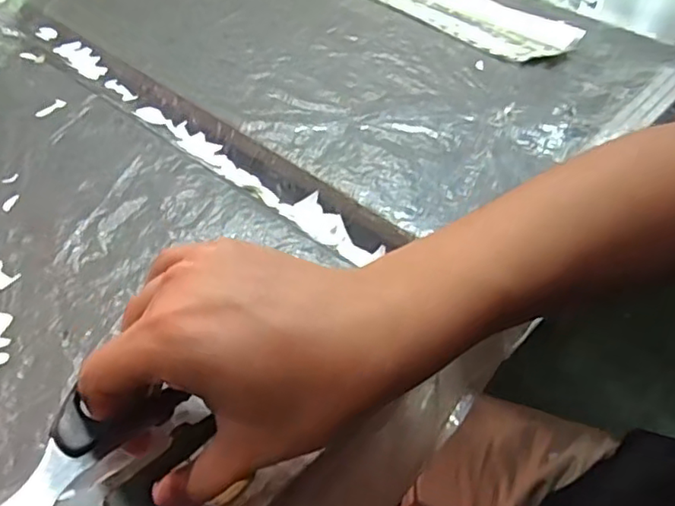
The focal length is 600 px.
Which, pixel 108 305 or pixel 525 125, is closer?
pixel 108 305

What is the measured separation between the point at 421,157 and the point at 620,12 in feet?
1.346

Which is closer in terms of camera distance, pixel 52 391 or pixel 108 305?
pixel 52 391

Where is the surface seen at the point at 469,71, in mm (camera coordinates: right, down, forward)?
(125, -173, 570)

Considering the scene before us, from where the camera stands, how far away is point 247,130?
484 mm

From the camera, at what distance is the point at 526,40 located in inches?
23.71

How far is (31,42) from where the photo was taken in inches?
22.05

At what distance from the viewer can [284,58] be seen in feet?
1.860

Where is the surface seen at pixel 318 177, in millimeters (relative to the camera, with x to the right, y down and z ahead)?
(-15, -57, 444)

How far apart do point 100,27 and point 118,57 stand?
58 millimetres

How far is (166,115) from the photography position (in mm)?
512

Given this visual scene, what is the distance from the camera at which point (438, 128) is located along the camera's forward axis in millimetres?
499

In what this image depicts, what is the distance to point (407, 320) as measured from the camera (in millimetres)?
240

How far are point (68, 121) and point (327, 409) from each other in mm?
355

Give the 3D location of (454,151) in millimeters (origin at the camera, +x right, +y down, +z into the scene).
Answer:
(92, -81, 476)

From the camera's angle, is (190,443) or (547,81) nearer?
(190,443)

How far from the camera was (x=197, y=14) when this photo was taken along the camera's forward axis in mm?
625

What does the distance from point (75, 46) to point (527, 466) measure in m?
0.584

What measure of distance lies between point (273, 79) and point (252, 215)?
0.189 meters

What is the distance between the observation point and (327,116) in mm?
501

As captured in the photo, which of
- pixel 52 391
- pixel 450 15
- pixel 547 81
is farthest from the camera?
pixel 450 15

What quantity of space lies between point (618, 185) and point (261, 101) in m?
0.313

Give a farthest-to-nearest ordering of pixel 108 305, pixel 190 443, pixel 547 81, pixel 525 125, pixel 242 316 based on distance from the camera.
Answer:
pixel 547 81, pixel 525 125, pixel 108 305, pixel 190 443, pixel 242 316
